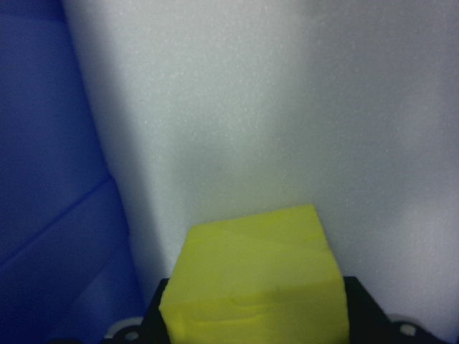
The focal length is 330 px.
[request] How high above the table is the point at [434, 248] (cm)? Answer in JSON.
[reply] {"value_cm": 0.0}
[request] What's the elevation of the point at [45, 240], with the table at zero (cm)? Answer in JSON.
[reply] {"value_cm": 5.2}
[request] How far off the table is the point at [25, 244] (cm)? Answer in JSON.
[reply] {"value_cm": 6.0}
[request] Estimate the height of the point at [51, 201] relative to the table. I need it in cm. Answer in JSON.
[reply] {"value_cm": 4.3}
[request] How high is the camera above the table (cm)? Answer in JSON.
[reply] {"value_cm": 15.3}
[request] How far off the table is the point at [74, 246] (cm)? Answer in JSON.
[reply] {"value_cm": 4.0}
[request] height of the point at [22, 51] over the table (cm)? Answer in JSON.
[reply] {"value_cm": 3.1}
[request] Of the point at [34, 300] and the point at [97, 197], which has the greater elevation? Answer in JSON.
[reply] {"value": "point at [34, 300]"}
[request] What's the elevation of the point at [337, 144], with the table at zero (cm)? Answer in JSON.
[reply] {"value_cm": 0.0}
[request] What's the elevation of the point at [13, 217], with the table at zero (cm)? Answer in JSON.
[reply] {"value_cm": 6.0}
